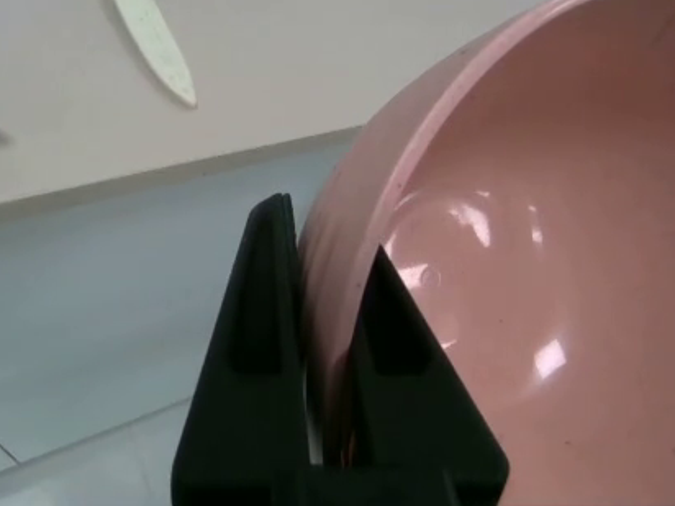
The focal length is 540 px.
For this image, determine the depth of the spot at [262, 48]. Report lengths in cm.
approximately 39.4 cm
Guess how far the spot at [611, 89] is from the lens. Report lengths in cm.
approximately 14.3 cm
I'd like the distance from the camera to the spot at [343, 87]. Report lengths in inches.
approximately 15.8 in
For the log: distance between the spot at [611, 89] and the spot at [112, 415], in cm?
approximately 80.6 cm
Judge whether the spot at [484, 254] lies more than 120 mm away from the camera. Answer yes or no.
yes
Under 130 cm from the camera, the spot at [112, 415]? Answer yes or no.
yes
